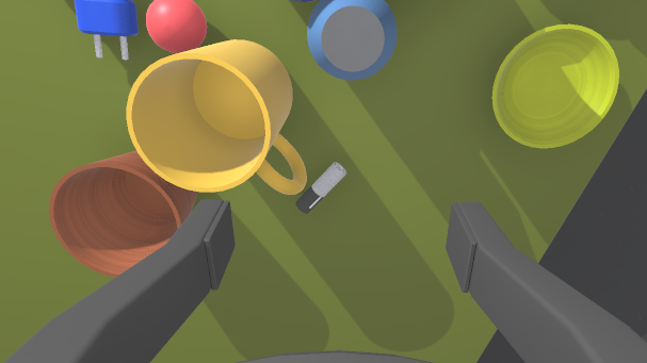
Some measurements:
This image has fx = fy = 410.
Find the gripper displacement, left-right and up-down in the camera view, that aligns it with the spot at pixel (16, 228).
295 millimeters to the left; 131 millimeters down
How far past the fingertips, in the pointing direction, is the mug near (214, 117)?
198 millimeters
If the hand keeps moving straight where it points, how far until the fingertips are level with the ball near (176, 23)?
168 millimeters
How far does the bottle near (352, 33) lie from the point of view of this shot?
193 millimeters
